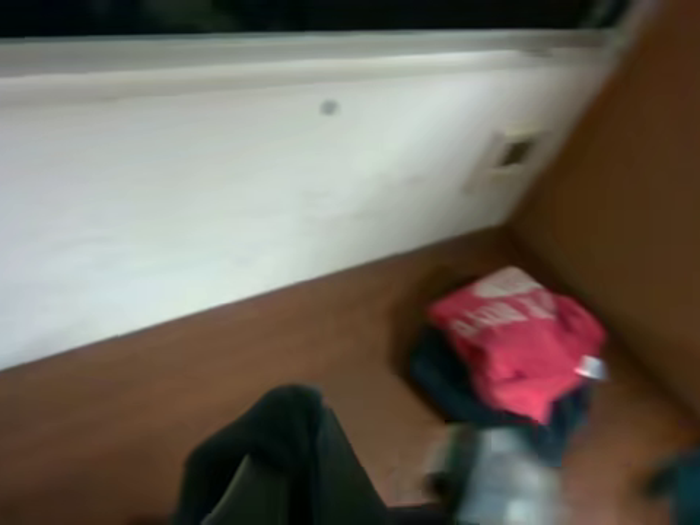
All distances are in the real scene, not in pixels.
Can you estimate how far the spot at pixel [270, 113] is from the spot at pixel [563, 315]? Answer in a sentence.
I get 51.3 cm.
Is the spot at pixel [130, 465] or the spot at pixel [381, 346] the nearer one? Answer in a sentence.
The nearer one is the spot at pixel [130, 465].
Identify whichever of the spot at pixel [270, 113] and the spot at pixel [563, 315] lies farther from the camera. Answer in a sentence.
The spot at pixel [563, 315], it's more distant.
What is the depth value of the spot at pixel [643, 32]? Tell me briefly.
Somewhere near 76.2 cm.
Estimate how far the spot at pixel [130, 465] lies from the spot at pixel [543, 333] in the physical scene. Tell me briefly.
About 56.1 cm.
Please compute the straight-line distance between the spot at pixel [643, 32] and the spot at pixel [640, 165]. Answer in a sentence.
That's roughly 20.1 cm.
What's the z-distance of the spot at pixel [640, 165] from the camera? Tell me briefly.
Somewhere near 81.1 cm.
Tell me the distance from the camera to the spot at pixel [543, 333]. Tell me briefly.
Approximately 68.1 cm.
